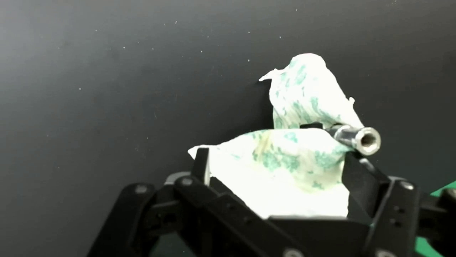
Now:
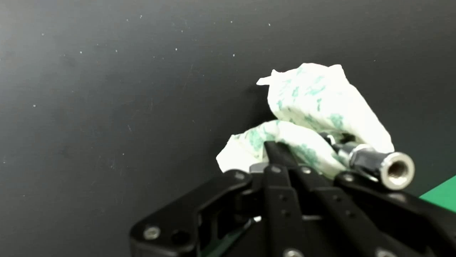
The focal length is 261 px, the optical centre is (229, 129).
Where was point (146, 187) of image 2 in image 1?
[163, 170]
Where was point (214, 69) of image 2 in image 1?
[231, 71]
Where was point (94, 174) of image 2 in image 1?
[120, 154]
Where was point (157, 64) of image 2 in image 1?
[184, 62]
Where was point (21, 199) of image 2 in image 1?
[55, 171]
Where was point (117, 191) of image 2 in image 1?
[137, 171]
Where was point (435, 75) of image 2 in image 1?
[422, 92]
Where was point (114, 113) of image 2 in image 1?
[144, 101]
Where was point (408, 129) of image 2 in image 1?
[398, 139]
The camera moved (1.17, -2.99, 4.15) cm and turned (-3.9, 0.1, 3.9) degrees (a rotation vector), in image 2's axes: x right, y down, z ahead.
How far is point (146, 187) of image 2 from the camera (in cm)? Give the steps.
In image 1: (163, 170)
Lens distortion: small
With the camera's turn undone = (163, 170) rotated by (3.9, -0.1, -3.9) degrees = (165, 156)
Disparity in y = 156 - 187 = -31 px
Pixels from centre = 156 - 129 = 27 px
Depth = (focal length * move down - pixels from centre * move ahead) / disparity = (261 * (-2.99) - 27 * 4.15) / (-31) = (-780.39 - 112.05) / (-31) = -892.44 / (-31) = 28.8 cm
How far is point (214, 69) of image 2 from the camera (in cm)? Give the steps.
In image 1: (231, 71)
Lens distortion: small
With the camera's turn undone = (231, 71) rotated by (3.9, -0.1, -3.9) degrees = (226, 52)
Disparity in y = 52 - 69 = -17 px
Pixels from centre = 52 - 129 = -77 px
Depth = (focal length * move down - pixels from centre * move ahead) / disparity = (261 * (-2.99) - (-77) * 4.15) / (-17) = (-780.39 - (-319.55)) / (-17) = -460.84 / (-17) = 27.1 cm
